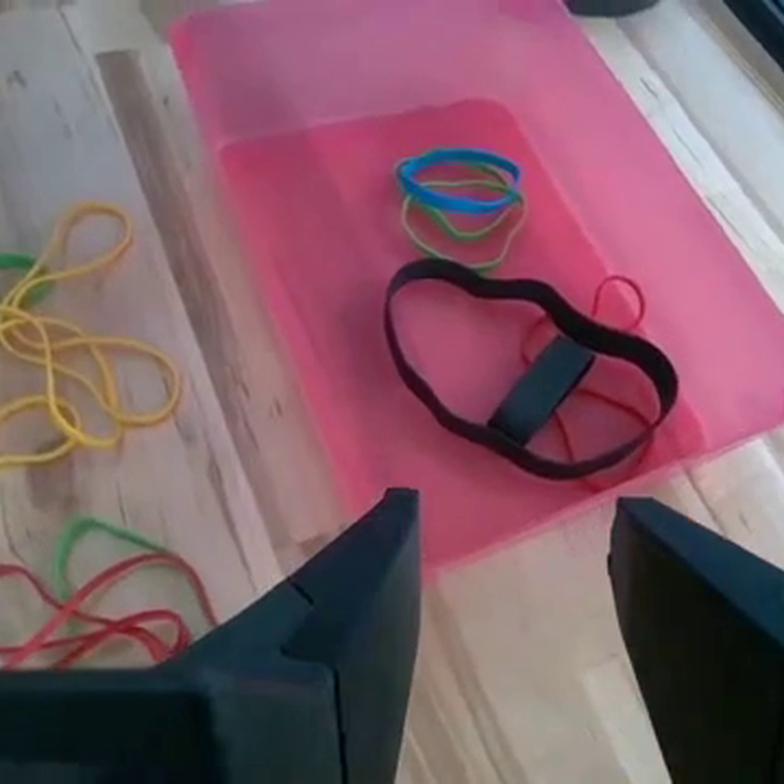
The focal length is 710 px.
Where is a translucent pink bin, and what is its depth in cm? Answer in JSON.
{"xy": [340, 86], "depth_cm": 35.3}
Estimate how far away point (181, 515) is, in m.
0.26
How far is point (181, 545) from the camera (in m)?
0.26
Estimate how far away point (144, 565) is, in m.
0.25
